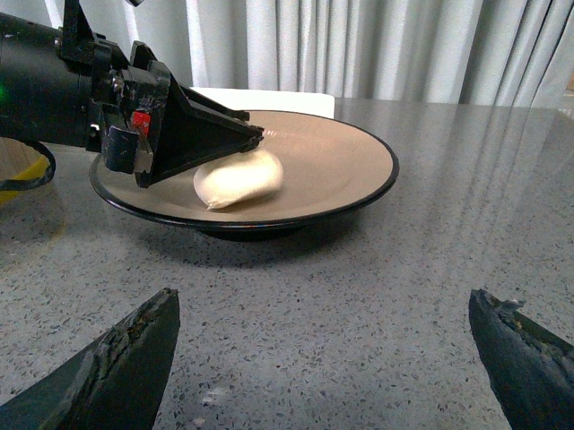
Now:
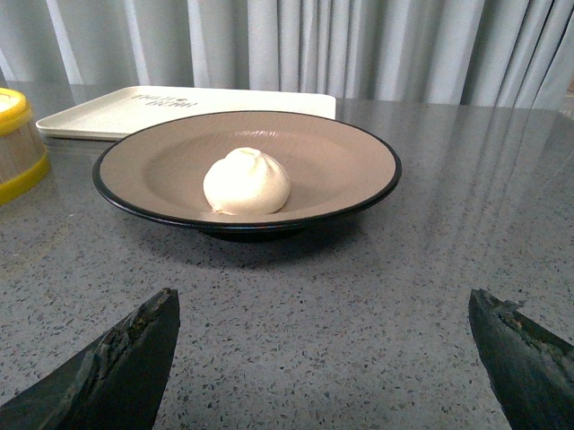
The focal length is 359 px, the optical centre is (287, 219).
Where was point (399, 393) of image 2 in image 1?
[395, 391]
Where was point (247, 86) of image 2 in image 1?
[246, 85]
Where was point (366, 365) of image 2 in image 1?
[362, 364]
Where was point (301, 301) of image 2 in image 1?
[298, 300]
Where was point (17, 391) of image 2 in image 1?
[13, 391]
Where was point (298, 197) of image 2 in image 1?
[294, 196]
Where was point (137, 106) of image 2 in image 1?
hidden
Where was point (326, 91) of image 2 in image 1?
[324, 91]
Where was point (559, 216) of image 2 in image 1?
[557, 214]
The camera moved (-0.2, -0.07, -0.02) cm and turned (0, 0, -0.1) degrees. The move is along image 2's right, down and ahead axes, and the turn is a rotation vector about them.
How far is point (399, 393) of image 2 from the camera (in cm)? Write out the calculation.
In image 1: (395, 391)
Lens distortion: small
Corrected for the turn = (395, 391) rotated by (0, 0, 0.1) degrees = (395, 391)
Parallax in x = 395 - 399 = -4 px, too small to triangulate
Depth by eye ~ 15.4 cm
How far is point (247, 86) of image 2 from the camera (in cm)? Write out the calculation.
In image 1: (246, 85)
Lens distortion: small
Corrected for the turn = (246, 85) rotated by (0, 0, 0.1) degrees = (246, 85)
Parallax in x = 246 - 247 = -1 px, too small to triangulate
Depth by eye ~ 71.5 cm
